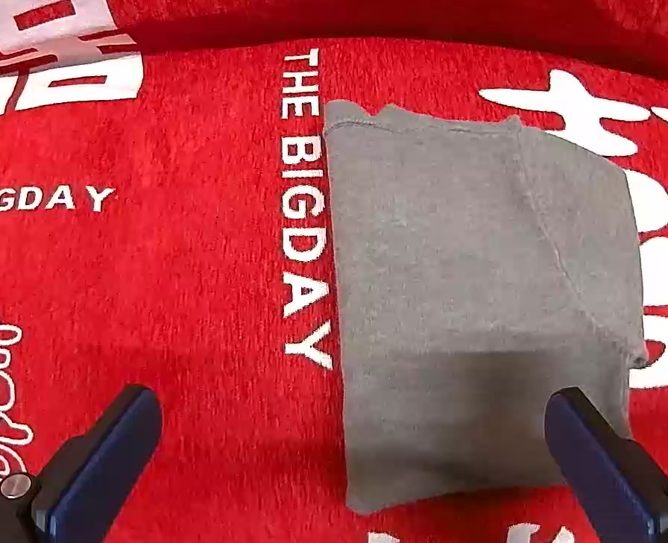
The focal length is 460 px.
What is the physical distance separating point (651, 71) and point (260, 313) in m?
0.485

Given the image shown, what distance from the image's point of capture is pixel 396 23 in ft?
1.311

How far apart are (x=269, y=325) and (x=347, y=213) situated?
0.105m

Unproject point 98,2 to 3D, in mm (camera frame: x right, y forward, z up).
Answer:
(-241, 362, 267)

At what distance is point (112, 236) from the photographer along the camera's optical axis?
40.0cm

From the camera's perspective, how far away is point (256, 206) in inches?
14.84

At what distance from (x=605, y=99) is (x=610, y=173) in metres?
0.129

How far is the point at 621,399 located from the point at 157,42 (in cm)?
54.4

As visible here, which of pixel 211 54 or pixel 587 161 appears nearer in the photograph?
pixel 587 161

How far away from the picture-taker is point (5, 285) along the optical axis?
371 mm

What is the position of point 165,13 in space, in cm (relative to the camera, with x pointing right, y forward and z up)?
(-16.9, 37.9, 25.2)

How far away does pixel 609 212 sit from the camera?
1.019 ft

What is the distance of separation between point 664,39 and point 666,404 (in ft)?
1.153

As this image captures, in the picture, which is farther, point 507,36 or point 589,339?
point 507,36

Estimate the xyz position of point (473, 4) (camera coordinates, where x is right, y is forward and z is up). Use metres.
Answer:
(0.127, 0.356, 0.244)

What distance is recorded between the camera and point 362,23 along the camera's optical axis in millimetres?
404

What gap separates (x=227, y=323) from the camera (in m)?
0.352

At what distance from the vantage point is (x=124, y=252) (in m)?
0.395

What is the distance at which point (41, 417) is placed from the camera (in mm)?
345

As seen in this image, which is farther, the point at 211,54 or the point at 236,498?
the point at 211,54

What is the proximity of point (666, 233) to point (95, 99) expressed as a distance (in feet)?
1.974
